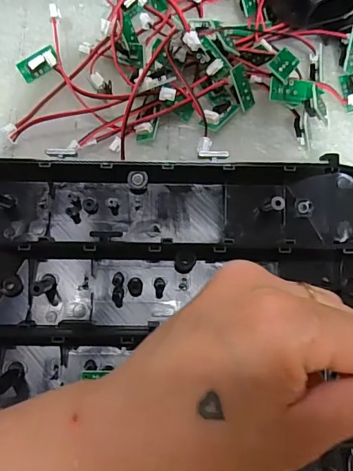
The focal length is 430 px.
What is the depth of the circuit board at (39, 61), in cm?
30.2
